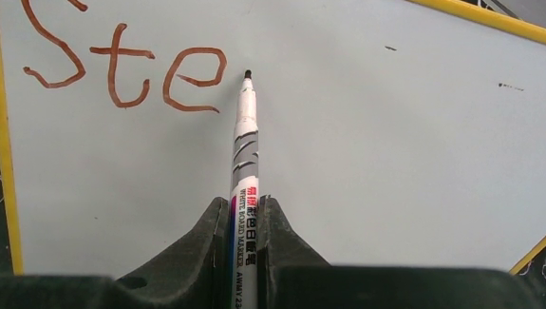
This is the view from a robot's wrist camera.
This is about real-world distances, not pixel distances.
line length the point at (x=47, y=78) to the point at (x=235, y=288)	6.0 in
the point at (x=313, y=182) camera range	9.8 in
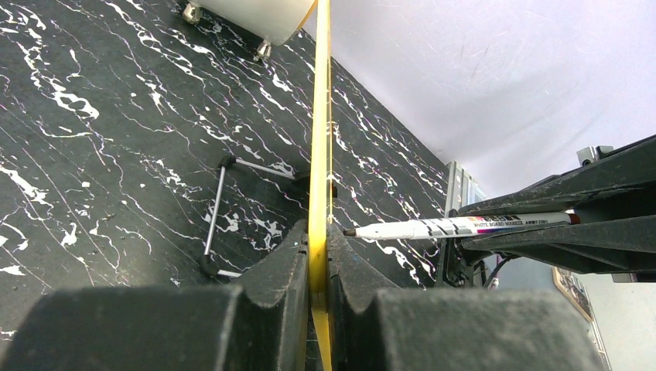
line length the point at (x=248, y=51) to the point at (x=186, y=250)	15.3 in
the point at (x=51, y=187) camera range	11.5 in
